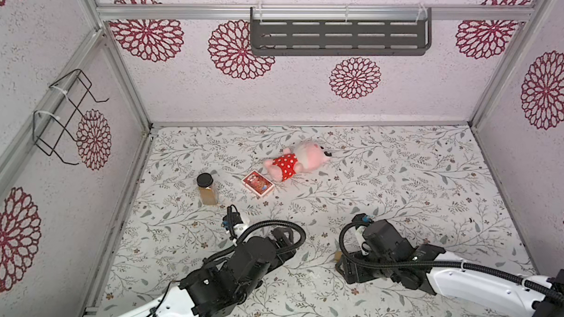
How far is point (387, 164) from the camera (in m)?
1.131
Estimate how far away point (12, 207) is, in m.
0.691
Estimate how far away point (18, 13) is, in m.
0.703
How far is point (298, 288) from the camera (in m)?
0.874
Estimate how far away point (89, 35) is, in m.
0.944
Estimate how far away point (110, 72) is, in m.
1.063
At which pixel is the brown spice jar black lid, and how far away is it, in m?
(207, 193), 0.974 m
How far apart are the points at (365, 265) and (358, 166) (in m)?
0.414
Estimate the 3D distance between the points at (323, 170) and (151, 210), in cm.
53.2
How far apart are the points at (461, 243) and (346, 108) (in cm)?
57.7
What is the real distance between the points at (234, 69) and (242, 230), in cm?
50.9
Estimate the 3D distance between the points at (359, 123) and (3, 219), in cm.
102.6
